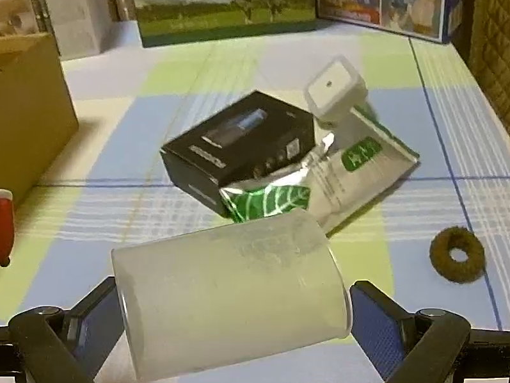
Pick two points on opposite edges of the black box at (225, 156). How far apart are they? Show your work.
Actual size ≈ 13.4 cm
Endpoints: (183, 190), (291, 105)
Size in pixels = √((291 - 183)² + (190 - 105)²) = 137 px
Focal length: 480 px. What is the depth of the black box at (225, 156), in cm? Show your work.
Distance from the camera = focal length × actual size / size in pixels = 480 × 13.4 / 137 = 46.9 cm
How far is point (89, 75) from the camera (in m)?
0.68
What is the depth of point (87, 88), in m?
0.65
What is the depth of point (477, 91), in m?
0.54
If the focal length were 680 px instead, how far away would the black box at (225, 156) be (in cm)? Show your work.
Distance from the camera = focal length × actual size / size in pixels = 680 × 13.4 / 137 = 66.5 cm
